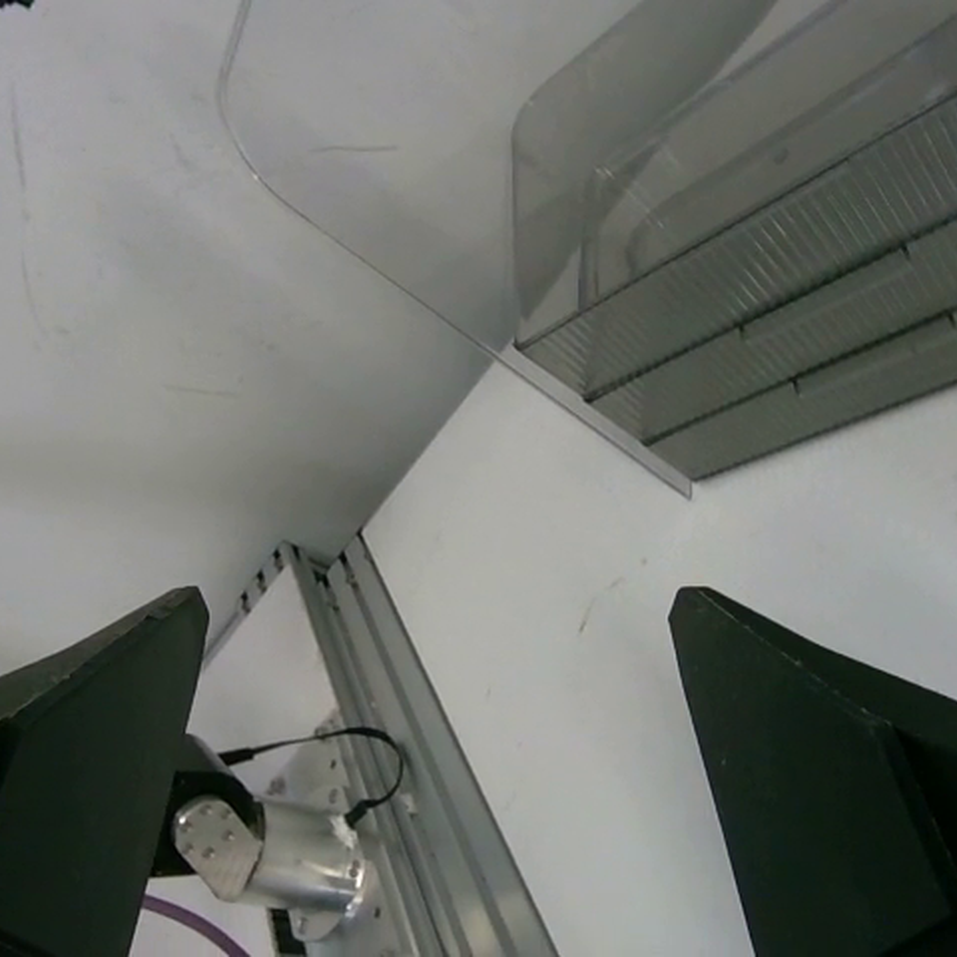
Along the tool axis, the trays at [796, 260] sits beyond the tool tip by 18cm.
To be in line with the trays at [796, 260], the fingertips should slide 14cm to the right.
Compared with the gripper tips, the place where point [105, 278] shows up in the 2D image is higher.
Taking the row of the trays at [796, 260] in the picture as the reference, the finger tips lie below it.
